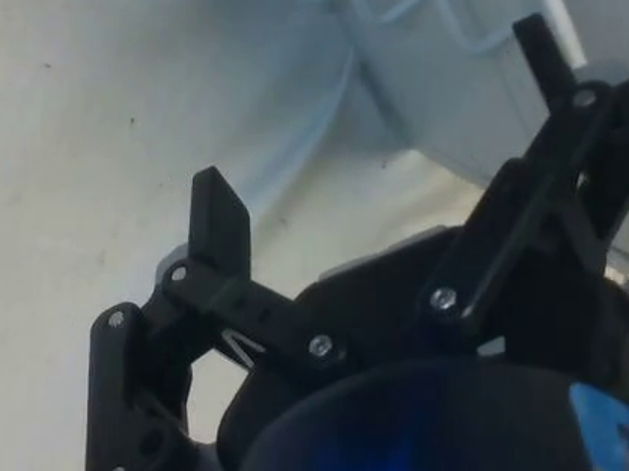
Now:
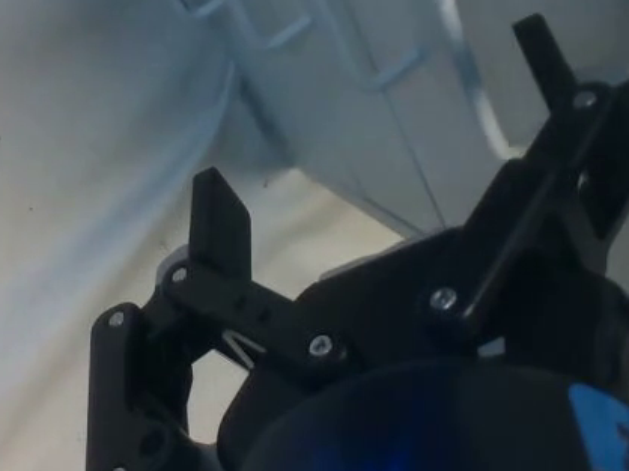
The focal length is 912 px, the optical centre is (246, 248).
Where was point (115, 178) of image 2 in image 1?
[237, 158]
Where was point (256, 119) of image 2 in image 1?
[375, 102]
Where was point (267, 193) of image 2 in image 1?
[385, 174]
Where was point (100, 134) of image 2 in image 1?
[224, 117]
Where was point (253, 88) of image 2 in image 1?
[372, 70]
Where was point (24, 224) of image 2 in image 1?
[154, 202]
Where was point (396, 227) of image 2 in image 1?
hidden
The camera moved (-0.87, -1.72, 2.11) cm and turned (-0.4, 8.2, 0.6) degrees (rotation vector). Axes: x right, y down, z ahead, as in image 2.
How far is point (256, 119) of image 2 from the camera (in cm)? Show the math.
In image 1: (375, 102)
Lens distortion: small
Without the rotation = (375, 102) rotated by (0.4, -8.2, -0.6) degrees = (242, 96)
Parallax in y = 96 - 119 = -23 px
Pixels from centre = 96 - 248 = -152 px
Depth = (focal length * move down - pixels from centre * move ahead) / parallax = (912 * (-1.72) - (-152) * 2.11) / (-23) = (-1568.64 - (-320.72)) / (-23) = -1247.92 / (-23) = 54.3 cm
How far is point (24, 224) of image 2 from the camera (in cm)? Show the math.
In image 1: (154, 202)
Lens distortion: small
Without the rotation = (154, 202) rotated by (0.4, -8.2, -0.6) degrees = (19, 196)
Parallax in y = 196 - 224 = -28 px
Pixels from centre = 196 - 248 = -52 px
Depth = (focal length * move down - pixels from centre * move ahead) / parallax = (912 * (-1.72) - (-52) * 2.11) / (-28) = (-1568.64 - (-109.72)) / (-28) = -1458.92 / (-28) = 52.1 cm
